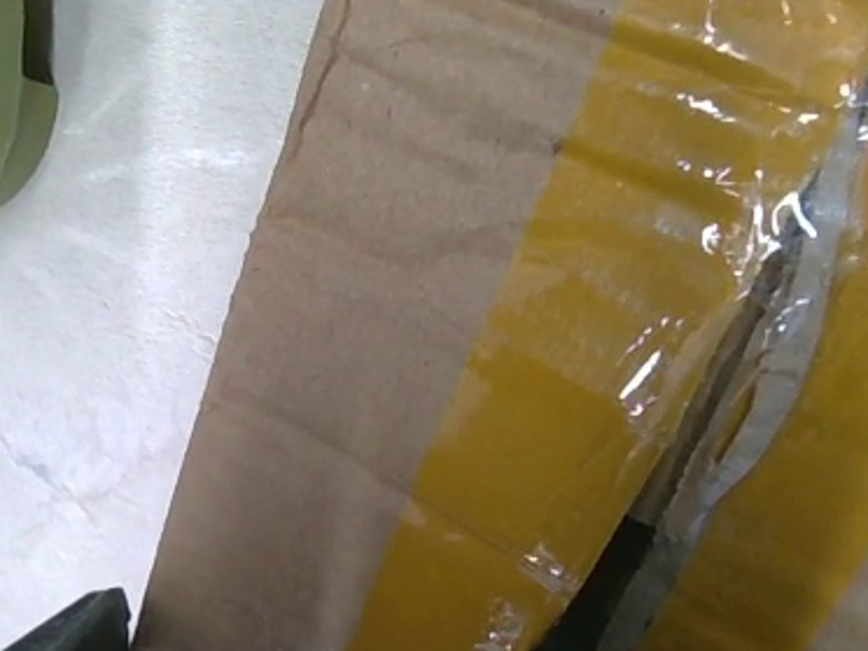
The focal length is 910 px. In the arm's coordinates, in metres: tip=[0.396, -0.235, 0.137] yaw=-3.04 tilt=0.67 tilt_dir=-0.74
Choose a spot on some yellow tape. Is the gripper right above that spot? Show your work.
Yellow tape: pixel (512, 435)
Going straight down, the gripper lands at: (289, 614)
Gap right in the image: about 0.036 m
Gap up in the image: about 0.038 m
Image right, in the arm's axes = (cos(yaw), sin(yaw)) = (cos(-3.04), sin(-3.04)) = (-0.995, -0.101)
Image up, in the arm's axes = (-sin(yaw), cos(yaw)) = (0.101, -0.995)
Move = gap right * image right + gap up * image up = 0.036 * (-0.995, -0.101) + 0.038 * (0.101, -0.995) = (-0.032, -0.041) m
New position = tip + move = (0.396, -0.235) + (-0.032, -0.041) = (0.364, -0.276) m
Length of the move = sqrt((-0.032)^2 + (-0.041)^2) = 0.052 m
Lined up (within 0.02 m)? 0.052 >= 0.02, so no
